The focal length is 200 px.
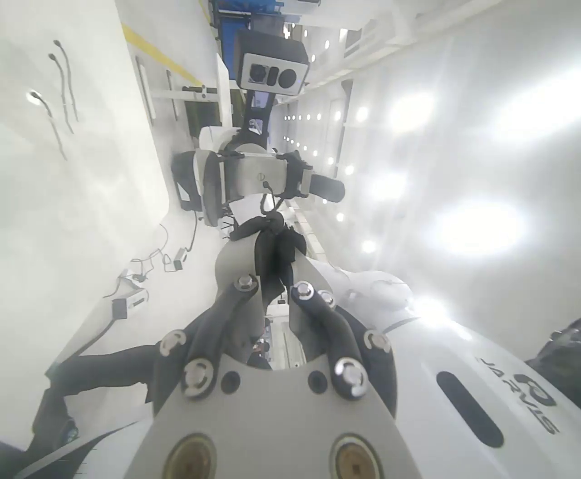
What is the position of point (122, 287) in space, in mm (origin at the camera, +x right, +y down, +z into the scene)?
(-1079, 343, 1390)

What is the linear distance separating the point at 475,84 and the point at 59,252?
501.8 centimetres

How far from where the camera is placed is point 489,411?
217 mm

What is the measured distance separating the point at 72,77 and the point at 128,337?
166.1 centimetres

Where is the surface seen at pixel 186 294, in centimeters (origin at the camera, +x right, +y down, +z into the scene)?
(-115.8, 70.6, 251.6)

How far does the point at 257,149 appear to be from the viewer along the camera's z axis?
0.246m

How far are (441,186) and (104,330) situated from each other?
485.4 centimetres

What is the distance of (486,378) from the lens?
235 mm

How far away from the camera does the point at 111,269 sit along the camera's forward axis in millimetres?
353

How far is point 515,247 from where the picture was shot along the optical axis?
2888 mm

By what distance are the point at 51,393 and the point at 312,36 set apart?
7.705m

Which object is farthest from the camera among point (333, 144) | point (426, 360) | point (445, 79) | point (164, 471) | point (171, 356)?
point (333, 144)

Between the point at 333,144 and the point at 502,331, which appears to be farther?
the point at 333,144

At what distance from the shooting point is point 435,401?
0.239m

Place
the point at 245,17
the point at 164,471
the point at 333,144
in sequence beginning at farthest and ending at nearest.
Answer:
the point at 333,144 → the point at 245,17 → the point at 164,471

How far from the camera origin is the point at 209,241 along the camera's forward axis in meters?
3.734

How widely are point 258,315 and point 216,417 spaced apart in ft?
0.148

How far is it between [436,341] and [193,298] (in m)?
2.899

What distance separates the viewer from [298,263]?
11.3 cm

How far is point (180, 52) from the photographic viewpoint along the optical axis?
8.651 ft

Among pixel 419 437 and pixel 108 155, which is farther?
pixel 108 155

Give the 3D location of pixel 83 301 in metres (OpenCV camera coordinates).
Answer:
(-0.283, 0.092, 0.292)

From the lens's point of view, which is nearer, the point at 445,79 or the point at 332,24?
the point at 445,79
